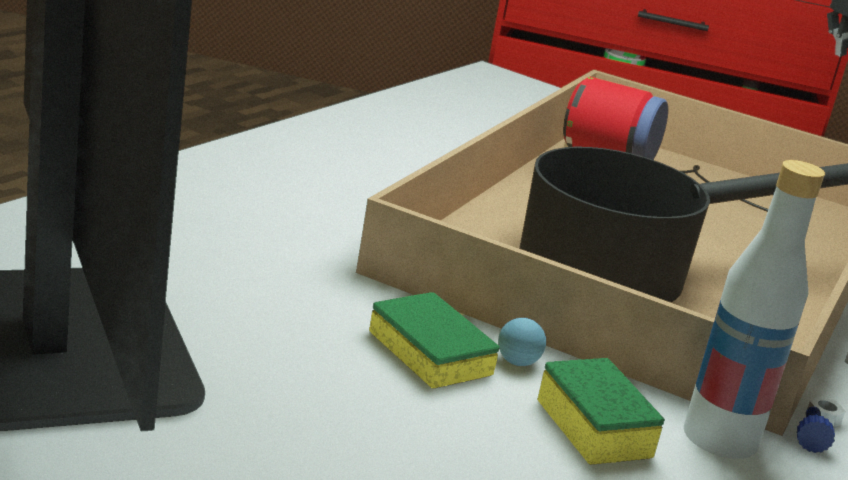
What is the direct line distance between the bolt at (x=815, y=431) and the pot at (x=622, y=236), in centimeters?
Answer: Roughly 24.9 cm
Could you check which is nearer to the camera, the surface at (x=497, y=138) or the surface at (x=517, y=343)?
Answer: The surface at (x=517, y=343)
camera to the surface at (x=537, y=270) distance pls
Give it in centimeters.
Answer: Roughly 107.3 cm
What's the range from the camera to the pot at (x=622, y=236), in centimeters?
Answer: Roughly 114.2 cm
